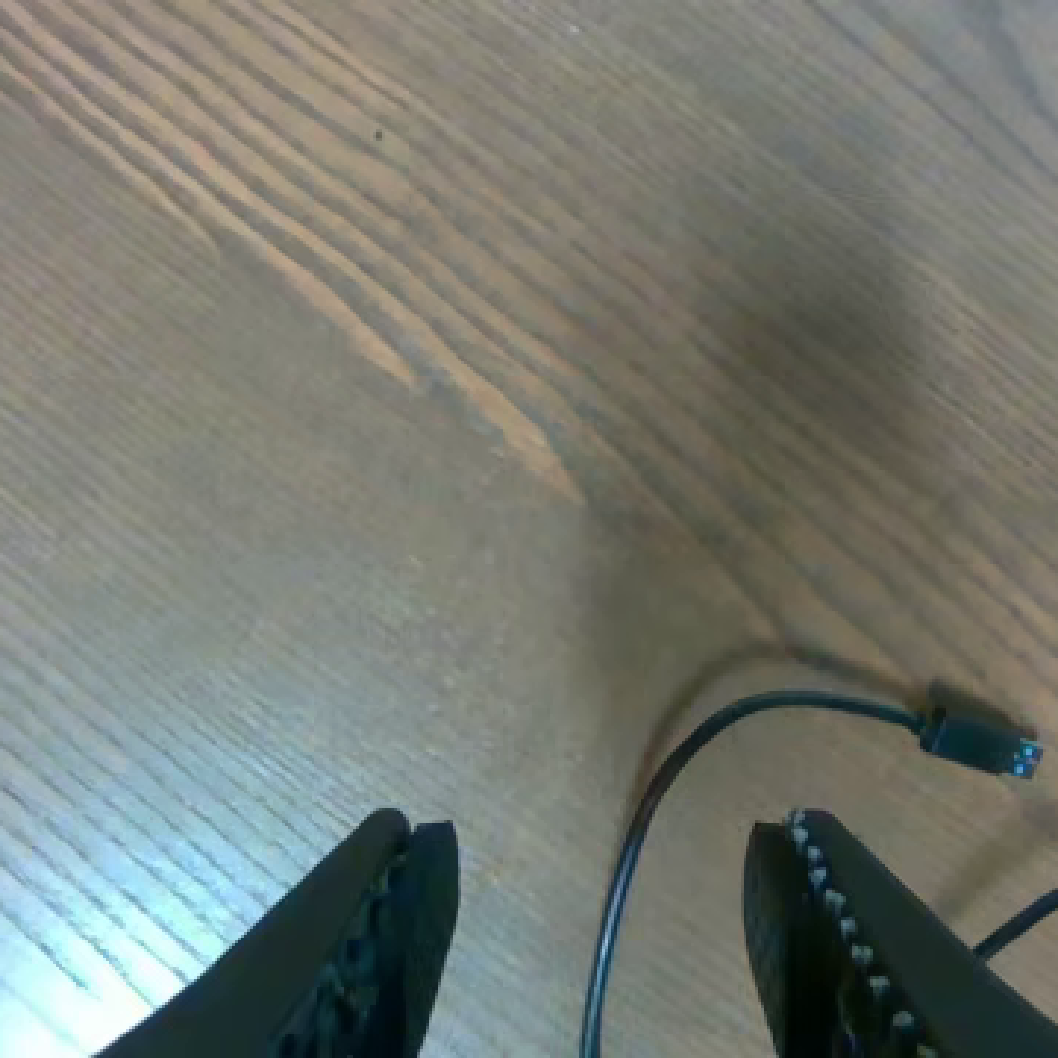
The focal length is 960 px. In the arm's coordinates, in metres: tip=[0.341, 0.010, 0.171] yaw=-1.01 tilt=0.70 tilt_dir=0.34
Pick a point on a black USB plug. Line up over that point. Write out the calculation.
Black USB plug: pixel (971, 736)
Spot straight below the gripper: (480, 789)
Error right in the picture: about 0.148 m
Error up in the picture: about 0.017 m
Picture right, in the arm's axes = (cos(yaw), sin(yaw)) = (cos(-1.01), sin(-1.01)) = (0.532, -0.847)
Picture up, in the arm's axes = (-sin(yaw), cos(yaw)) = (0.847, 0.532)
Move = error right * picture right + error up * picture up = 0.148 * (0.532, -0.847) + 0.017 * (0.847, 0.532) = (0.093, -0.116) m
New position = tip + move = (0.341, 0.010) + (0.093, -0.116) = (0.434, -0.106) m
Length of the move = sqrt(0.093^2 + (-0.116)^2) = 0.149 m
Lined up before the move (within 0.02 m)? 0.149 >= 0.02, so no
